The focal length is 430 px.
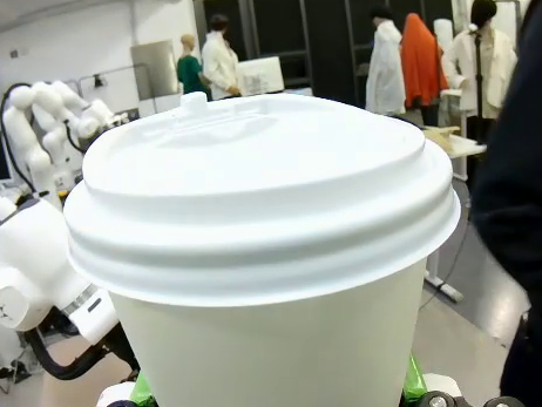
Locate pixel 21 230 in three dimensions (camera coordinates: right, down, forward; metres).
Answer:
(-0.286, 0.027, 0.435)

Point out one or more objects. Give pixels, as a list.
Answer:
- lid [262,192]

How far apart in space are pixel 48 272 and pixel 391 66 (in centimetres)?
346.7

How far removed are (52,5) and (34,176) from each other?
439.3cm

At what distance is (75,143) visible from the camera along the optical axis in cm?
208.4

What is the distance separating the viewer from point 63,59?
5.373m

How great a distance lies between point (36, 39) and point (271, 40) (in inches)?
135.86

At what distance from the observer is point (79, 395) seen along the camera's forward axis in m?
0.685

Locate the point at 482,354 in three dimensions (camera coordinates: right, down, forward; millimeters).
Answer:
(980, 679, 1718)

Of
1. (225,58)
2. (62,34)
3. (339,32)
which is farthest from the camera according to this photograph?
(339,32)

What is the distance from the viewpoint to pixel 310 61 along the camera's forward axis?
21.102 ft

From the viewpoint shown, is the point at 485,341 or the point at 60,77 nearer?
the point at 485,341

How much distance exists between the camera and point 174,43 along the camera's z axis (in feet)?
19.400

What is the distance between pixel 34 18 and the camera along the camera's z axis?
5.032 metres

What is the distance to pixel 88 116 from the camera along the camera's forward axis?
2069 mm

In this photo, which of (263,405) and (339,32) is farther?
(339,32)

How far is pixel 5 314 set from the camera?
45.4 centimetres

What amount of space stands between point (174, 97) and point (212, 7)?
61.08 inches
